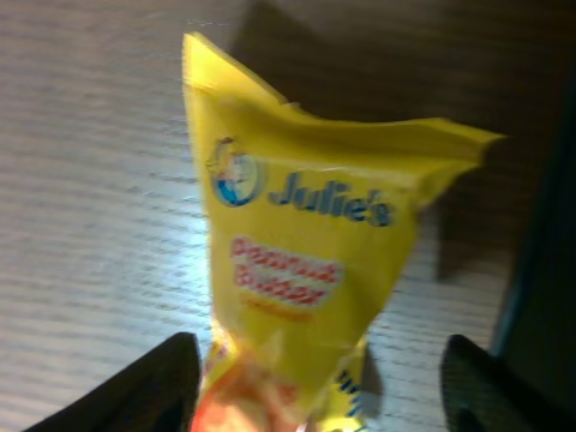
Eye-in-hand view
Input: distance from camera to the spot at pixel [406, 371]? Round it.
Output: I'd estimate 12 cm.
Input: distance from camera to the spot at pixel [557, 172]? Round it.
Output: I'd estimate 9 cm.
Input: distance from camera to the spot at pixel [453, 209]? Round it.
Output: I'd estimate 10 cm.
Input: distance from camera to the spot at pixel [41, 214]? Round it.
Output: I'd estimate 12 cm.
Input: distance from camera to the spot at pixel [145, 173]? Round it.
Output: I'd estimate 11 cm.
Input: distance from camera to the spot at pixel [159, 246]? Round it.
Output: I'd estimate 12 cm.
